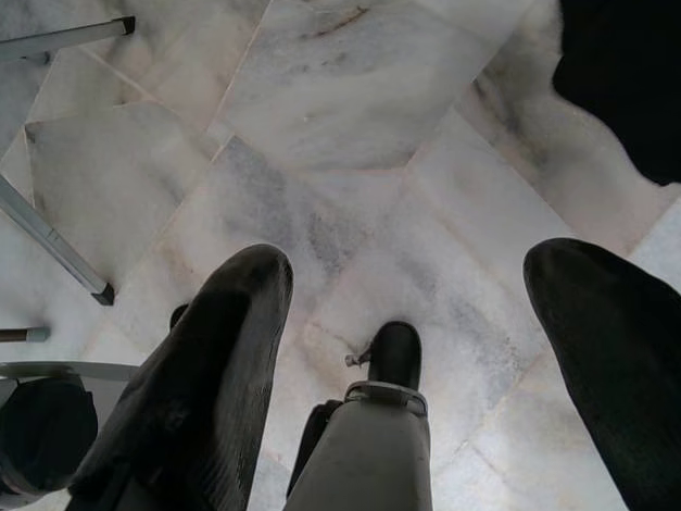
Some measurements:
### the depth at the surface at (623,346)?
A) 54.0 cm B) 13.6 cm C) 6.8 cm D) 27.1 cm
C

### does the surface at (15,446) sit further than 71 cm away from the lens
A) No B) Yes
A

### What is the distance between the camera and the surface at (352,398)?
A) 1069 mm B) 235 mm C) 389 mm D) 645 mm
C

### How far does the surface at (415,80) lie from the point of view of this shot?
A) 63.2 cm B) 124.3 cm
A

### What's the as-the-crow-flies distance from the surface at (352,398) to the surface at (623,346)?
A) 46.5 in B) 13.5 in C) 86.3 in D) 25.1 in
B

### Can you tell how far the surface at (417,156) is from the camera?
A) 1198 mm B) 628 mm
B

